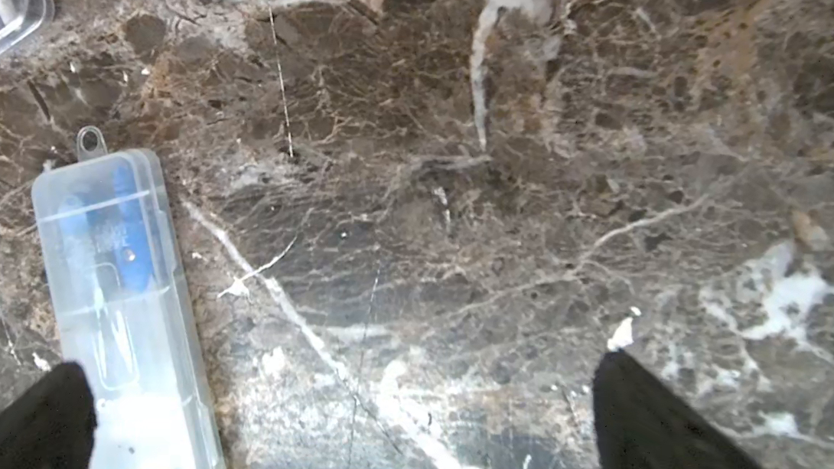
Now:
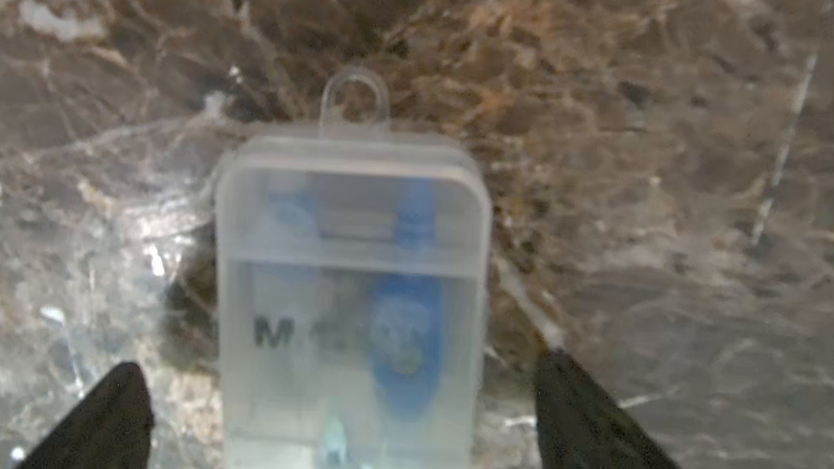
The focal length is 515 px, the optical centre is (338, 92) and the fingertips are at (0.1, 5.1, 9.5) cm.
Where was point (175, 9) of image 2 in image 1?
[24, 128]
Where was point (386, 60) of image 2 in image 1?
[112, 122]
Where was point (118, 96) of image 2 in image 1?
[7, 176]
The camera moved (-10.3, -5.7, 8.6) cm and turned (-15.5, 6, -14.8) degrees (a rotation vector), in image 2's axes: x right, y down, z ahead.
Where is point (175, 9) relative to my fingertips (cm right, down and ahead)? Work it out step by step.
Same point in image 1: (24, 128)
Lens distortion: small
Corrected for the turn = (24, 128) rotated by (15.5, -6, 14.8) degrees = (-50, -114)
Parallax in x = -50 − 175 = -225 px
Pixels from centre = -50 − 338 = -388 px
Depth = (focal length × move right − pixels from centre × move ahead) / parallax = (515 × (-10.3) − (-388) × 8.6) / (-225) = (-5304.5 − (-3336.8)) / (-225) = -1967.7 / (-225) = 8.7 cm
Right of the camera = (x − centre x) × depth / focal length = (175 − 338) × 8.7 / 515 = -2.8 cm
Down from the camera = (y − centre y) × depth / focal length = (9 − 92) × 8.7 / 515 = -1.4 cm
Offset = (right, down, depth) − fingertips = (-2.8, -1.4, 8.7) − (0.1, 5.1, 9.5) = (-2.9, -6.5, -0.8) cm
Between the fingers? no
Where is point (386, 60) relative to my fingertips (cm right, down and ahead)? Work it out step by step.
Same point in image 1: (112, 122)
Lens distortion: small
Corrected for the turn = (112, 122) rotated by (15.5, -6, 14.8) degrees = (53, -93)
Parallax in x = 53 − 386 = -333 px
Pixels from centre = 53 − 338 = -285 px
Depth = (focal length × move right − pixels from centre × move ahead) / parallax = (515 × (-10.3) − (-285) × 8.6) / (-333) = (-5304.5 − (-2451)) / (-333) = -2853.5 / (-333) = 8.6 cm
Right of the camera = (x − centre x) × depth / focal length = (386 − 338) × 8.6 / 515 = 0.8 cm
Down from the camera = (y − centre y) × depth / focal length = (60 − 92) × 8.6 / 515 = -0.5 cm
Offset = (right, down, depth) − fingertips = (0.8, -0.5, 8.6) − (0.1, 5.1, 9.5) = (0.7, -5.6, -0.9) cm
Between the fingers? no
